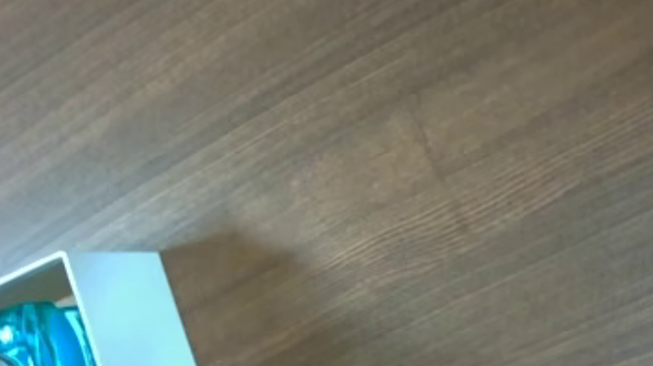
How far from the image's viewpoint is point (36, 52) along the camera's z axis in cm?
48.5

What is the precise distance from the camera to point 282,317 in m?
0.405

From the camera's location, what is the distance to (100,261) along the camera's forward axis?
0.363 metres

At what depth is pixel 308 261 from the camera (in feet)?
1.327

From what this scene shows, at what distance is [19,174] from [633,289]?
1.467 feet

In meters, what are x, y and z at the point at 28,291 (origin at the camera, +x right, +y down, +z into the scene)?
(-0.185, 0.068, 0.376)

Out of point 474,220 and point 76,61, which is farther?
point 76,61

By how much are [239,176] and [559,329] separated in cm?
23.2

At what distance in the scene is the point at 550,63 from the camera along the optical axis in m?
0.379

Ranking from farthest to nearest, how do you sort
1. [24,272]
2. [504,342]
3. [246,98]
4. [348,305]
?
[246,98] → [348,305] → [504,342] → [24,272]

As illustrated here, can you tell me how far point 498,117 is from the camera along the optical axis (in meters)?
0.383

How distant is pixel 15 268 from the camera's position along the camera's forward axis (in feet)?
1.528

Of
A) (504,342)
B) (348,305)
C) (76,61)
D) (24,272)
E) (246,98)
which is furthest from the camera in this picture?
(76,61)

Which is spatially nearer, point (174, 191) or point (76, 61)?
point (174, 191)

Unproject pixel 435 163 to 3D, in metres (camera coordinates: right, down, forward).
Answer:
(0.071, -0.013, 0.390)

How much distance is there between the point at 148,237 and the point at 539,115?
283 mm

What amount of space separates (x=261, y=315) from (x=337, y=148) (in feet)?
0.408

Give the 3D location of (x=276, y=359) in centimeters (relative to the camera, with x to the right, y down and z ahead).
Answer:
(-3.3, 11.8, 40.2)

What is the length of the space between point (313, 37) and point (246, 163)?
0.100 m

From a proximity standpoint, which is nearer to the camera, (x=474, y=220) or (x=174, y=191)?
(x=474, y=220)

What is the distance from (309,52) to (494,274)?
0.196 metres

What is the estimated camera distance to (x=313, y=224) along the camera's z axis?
407mm

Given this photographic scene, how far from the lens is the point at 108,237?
44.7 cm
